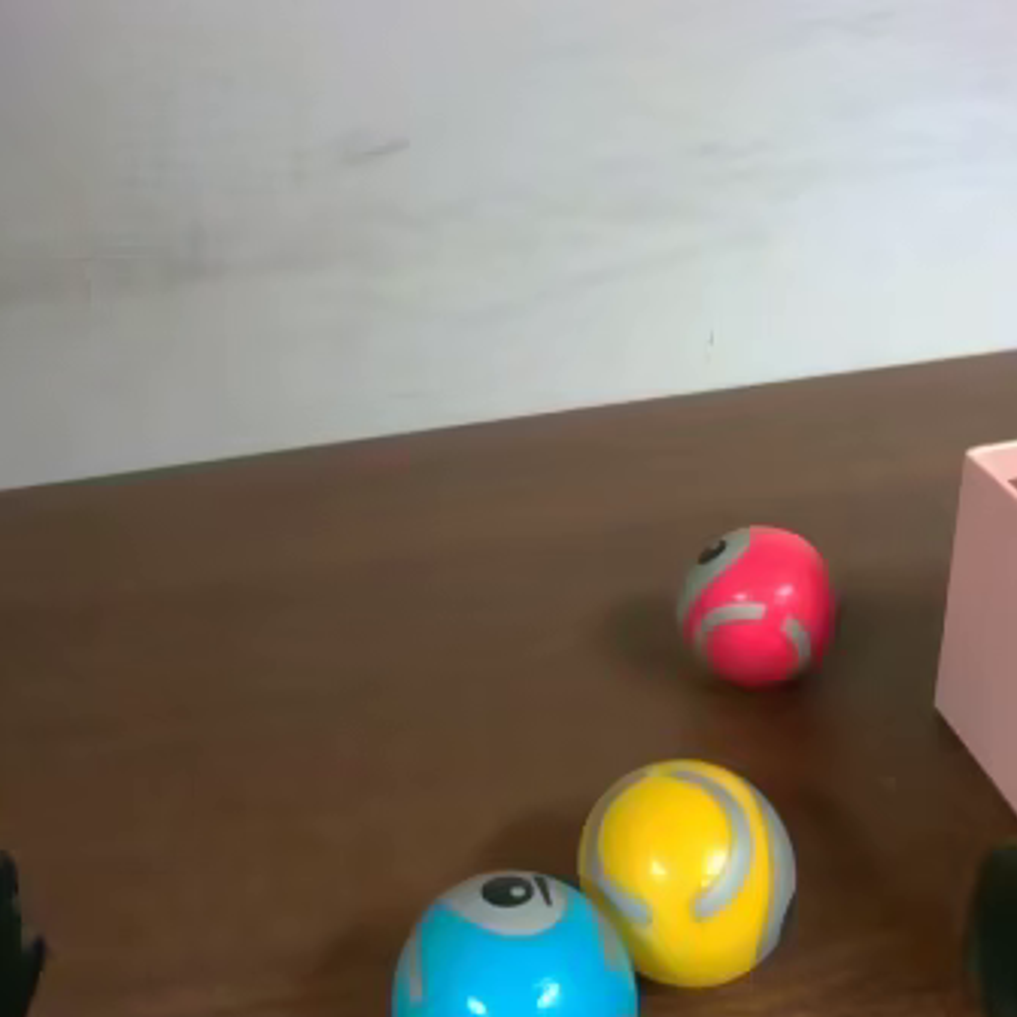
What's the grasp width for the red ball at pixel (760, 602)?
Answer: 56 mm
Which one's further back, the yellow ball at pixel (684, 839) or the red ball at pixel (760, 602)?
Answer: the red ball
